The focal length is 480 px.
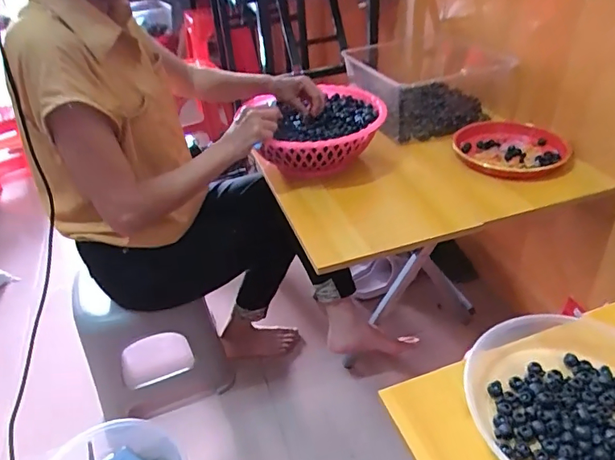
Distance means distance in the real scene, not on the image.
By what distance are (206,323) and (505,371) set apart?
690 millimetres

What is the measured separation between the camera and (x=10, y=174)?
2.116m

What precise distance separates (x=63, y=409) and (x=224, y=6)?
2047 mm

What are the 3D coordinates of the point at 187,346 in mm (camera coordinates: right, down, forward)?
(-267, 260, 1067)

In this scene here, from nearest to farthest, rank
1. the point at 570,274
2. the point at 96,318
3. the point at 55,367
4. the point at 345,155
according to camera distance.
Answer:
the point at 345,155
the point at 96,318
the point at 570,274
the point at 55,367

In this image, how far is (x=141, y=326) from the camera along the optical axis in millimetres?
1009

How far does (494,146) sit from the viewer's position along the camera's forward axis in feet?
3.363

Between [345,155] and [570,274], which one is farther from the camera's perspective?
[570,274]

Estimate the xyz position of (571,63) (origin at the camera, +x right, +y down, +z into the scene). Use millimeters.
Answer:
(518, -326, 937)

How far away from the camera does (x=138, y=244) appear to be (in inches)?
32.93

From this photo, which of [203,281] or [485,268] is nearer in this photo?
[203,281]

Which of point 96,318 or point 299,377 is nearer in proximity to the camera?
point 96,318

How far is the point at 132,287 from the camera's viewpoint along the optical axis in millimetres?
956

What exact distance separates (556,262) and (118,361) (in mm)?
1020

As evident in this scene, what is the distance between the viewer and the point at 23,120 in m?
0.713

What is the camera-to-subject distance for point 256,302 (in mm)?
1147

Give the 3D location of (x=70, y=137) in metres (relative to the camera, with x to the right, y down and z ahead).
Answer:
(-0.347, -0.136, 0.699)

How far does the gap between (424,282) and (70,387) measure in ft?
3.545

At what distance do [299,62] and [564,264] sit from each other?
3.715 feet

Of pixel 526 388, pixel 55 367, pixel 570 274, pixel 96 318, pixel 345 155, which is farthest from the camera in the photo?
pixel 55 367

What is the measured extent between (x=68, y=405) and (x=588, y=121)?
1.560 meters

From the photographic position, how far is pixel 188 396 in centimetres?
112.9

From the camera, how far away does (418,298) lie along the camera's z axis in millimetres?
1345
